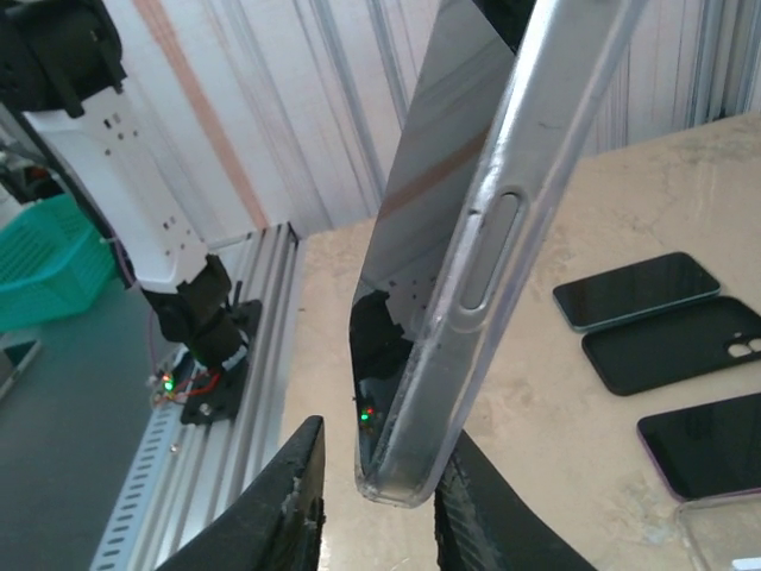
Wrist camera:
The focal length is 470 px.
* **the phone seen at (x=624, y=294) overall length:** 0.149 metres.
